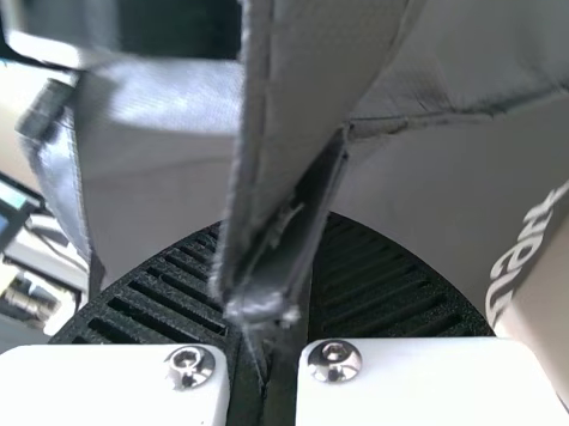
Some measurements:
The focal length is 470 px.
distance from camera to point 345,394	63 mm
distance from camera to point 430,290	87 mm
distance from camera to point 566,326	285 mm
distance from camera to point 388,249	97 mm
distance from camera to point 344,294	87 mm
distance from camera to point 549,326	293 mm
